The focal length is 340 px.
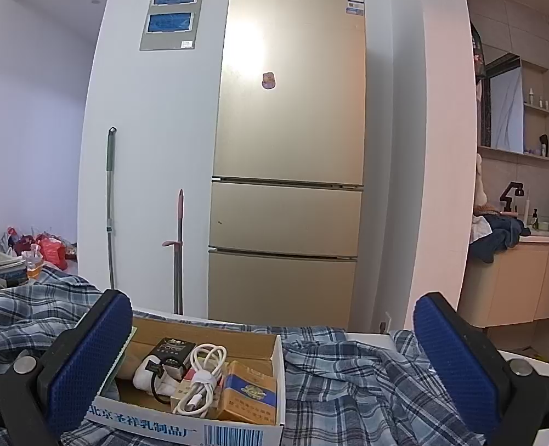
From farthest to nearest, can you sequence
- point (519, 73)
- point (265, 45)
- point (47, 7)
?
point (47, 7) → point (519, 73) → point (265, 45)

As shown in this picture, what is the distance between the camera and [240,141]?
44.46 inches

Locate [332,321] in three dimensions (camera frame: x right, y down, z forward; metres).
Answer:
(0.210, 0.358, 1.176)

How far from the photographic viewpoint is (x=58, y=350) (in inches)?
2.77

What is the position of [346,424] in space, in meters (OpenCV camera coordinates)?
(0.072, 0.204, 0.290)

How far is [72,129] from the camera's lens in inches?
119.90

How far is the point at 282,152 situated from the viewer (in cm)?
112.6

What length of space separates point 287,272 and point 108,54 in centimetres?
158.2

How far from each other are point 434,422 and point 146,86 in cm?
185.3

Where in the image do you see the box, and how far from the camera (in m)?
(195,430), 0.241 m

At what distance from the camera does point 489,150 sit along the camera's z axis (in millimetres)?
1539

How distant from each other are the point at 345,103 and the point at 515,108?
1292 millimetres

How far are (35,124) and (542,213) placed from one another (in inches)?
162.08

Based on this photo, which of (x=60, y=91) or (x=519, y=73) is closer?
(x=519, y=73)

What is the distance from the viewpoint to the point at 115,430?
244 mm

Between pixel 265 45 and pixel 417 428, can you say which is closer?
pixel 417 428

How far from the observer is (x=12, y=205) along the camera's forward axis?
240.4 cm

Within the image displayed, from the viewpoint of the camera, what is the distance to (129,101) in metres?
1.635
